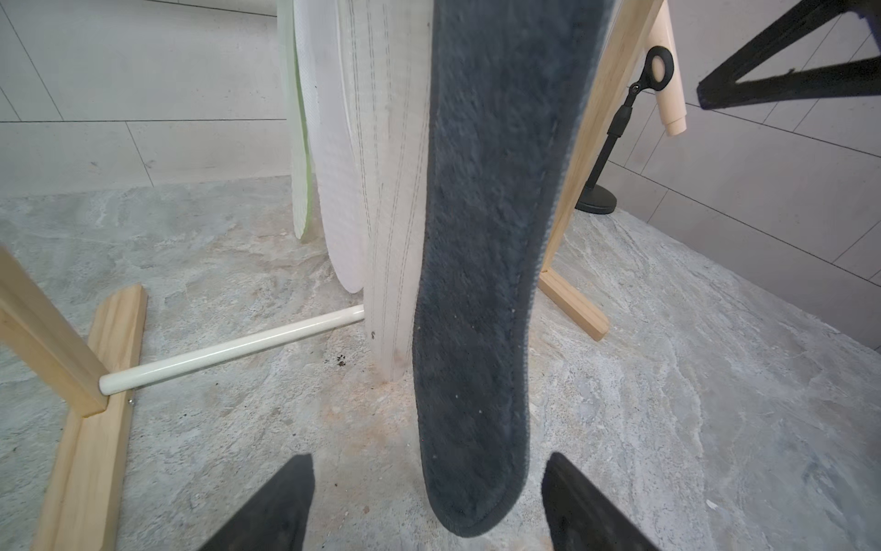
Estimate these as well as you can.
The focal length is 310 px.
Question: Bucketing x into two bins where bin 0 is the left half, which does the low white rod located at (228,347) fall in, column 0 or column 1?
Answer: Column 0.

Question: In standard image pixel coordinates, would the check x(the low white rod located at (228,347)) < x(the dark blue-grey insole located at (482,287)) pass?
Answer: Yes.

Question: If the camera faces along -z, as in OpenGL, which would have the smaller z coordinate, the low white rod located at (228,347) or the dark blue-grey insole located at (482,287)?
Answer: The low white rod.

